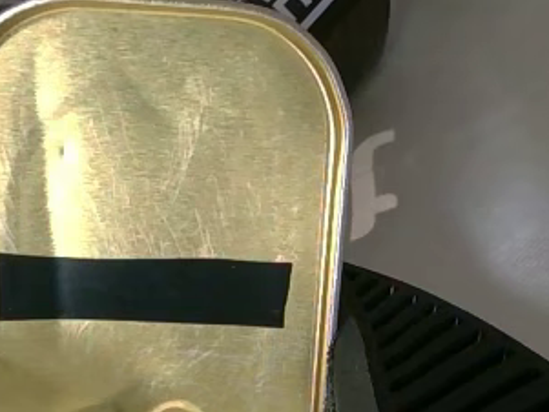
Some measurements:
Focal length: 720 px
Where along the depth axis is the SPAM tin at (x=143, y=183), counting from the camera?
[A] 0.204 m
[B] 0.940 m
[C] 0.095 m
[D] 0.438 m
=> [C] 0.095 m
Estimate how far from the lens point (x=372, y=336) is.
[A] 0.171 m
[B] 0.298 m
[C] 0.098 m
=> [C] 0.098 m
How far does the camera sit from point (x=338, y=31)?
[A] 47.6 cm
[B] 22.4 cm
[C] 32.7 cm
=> [B] 22.4 cm
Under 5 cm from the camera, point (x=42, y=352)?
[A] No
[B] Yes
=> [A] No
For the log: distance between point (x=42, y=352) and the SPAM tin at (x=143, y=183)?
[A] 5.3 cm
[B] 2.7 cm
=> [B] 2.7 cm
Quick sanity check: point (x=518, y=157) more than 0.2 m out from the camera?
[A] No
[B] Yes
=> [B] Yes
